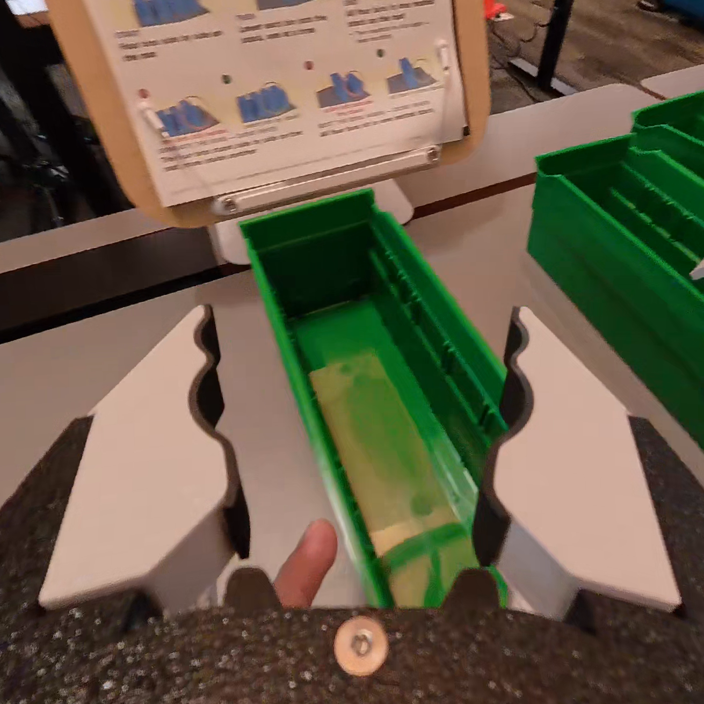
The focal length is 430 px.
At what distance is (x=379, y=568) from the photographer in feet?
0.88

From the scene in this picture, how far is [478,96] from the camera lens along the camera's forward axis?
407 millimetres

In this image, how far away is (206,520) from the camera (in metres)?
0.07

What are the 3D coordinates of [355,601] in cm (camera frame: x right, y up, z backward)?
(0.2, -15.8, -27.6)

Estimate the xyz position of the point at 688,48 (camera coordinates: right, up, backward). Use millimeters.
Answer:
(1950, 1756, -2435)

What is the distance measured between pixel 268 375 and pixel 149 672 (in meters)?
0.34

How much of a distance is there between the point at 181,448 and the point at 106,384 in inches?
14.35

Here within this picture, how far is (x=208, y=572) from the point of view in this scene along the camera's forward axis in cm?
7.0

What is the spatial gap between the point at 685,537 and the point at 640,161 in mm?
443

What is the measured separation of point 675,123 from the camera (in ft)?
1.48

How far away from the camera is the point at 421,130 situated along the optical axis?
1.274 feet

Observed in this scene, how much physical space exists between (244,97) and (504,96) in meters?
2.34

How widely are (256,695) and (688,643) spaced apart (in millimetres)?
52

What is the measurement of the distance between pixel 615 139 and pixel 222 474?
0.47 m

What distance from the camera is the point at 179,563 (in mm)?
64

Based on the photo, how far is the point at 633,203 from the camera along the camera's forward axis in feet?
1.35

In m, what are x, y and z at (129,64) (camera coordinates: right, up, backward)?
(-0.166, 0.214, -0.326)

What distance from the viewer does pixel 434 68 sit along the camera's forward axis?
383 mm
